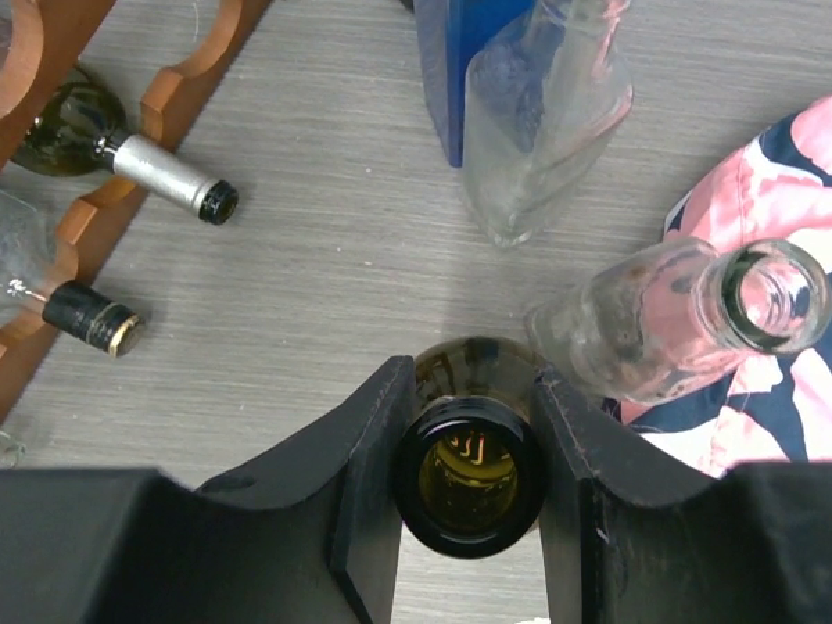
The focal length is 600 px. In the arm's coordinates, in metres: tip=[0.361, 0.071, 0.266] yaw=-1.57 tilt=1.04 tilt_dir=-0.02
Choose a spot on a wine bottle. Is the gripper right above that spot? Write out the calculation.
Wine bottle: pixel (469, 463)
Spot straight below the gripper: (468, 371)
Gap right in the image ≈ -0.001 m
Gap up in the image ≈ -0.020 m
Image right, in the arm's axes = (cos(yaw), sin(yaw)) = (cos(-1.57), sin(-1.57)) = (0.001, -1.000)
Image up, in the arm's axes = (-sin(yaw), cos(yaw)) = (1.000, 0.001)
Move = gap right × image right + gap up × image up = -0.001 × (0.001, -1.000) + (-0.020) × (1.000, 0.001) = (-0.020, 0.001) m
Goal = tip + move = (0.361, 0.071) + (-0.020, 0.001) = (0.341, 0.072) m
Length of the move = √((-0.020)² + 0.001²) = 0.02002 m
Lined up (within 0.02 m)? 0.02002 ≥ 0.02, so no
